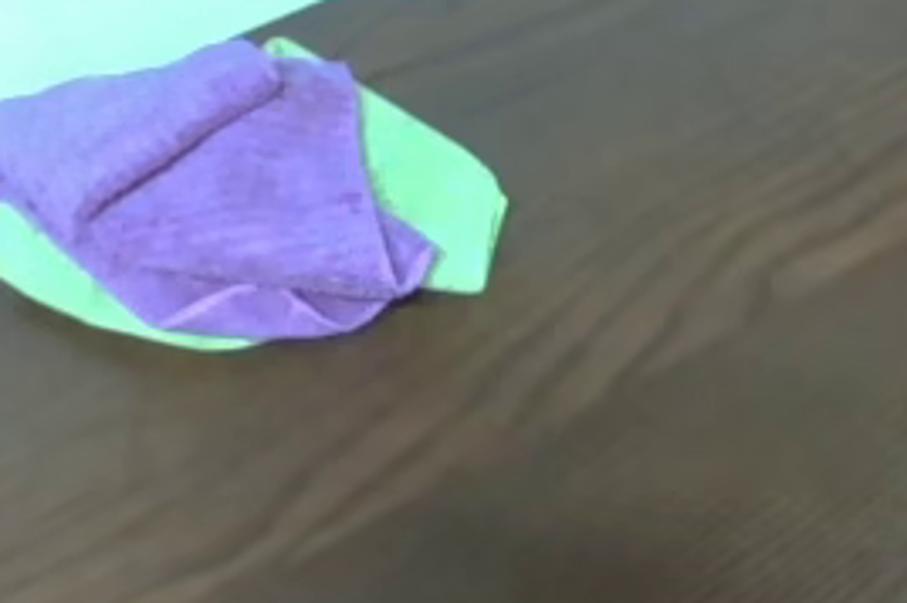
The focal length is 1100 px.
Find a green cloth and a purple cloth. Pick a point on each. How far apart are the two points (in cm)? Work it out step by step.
Green cloth: at (434, 184), depth ≈ 48.5 cm
Purple cloth: at (181, 167), depth ≈ 45.3 cm
Difference in the image plane ≈ 10.5 cm
Depth difference = 48.5 − 45.3 = 3.2 cm
Straight-line distance = √(difference in the image plane² + depth difference²) = √(10.5² + 3.2²) = 11.0 cm
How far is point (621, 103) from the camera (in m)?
0.550
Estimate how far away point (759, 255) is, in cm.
47.2
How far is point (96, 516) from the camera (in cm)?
43.5
